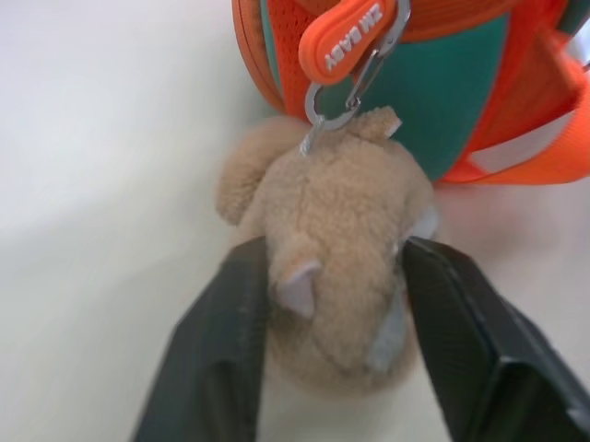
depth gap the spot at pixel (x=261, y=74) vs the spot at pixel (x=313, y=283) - 6 centimeters.
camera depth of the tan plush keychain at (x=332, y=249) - 8 centimeters.
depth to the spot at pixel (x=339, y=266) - 8 centimeters.
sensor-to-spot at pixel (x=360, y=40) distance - 8 centimeters.
